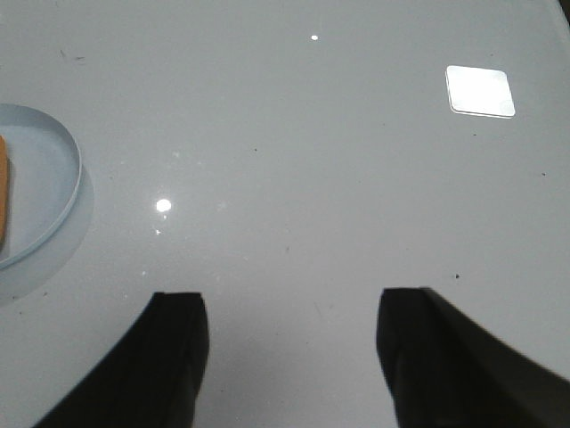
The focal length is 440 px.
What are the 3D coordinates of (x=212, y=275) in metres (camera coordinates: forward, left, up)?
(0.370, 0.059, -0.061)

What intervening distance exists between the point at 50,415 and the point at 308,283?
12.13 inches

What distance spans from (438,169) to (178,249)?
268mm

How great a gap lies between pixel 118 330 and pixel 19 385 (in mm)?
74

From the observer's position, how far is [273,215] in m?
0.404

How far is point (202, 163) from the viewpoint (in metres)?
0.431

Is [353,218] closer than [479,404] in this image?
No

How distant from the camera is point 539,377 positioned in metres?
0.074

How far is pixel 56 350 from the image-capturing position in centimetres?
33.0

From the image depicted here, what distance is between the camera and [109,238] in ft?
1.254

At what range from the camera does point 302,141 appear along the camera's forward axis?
0.455 m

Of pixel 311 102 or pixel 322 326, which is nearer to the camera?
pixel 322 326

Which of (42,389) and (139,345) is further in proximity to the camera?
(42,389)

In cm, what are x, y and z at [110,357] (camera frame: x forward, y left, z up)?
(8.6, 3.3, -3.0)

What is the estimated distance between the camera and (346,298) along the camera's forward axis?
0.367 meters

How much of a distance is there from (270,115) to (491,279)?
10.51 inches

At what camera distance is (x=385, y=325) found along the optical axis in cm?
10.5
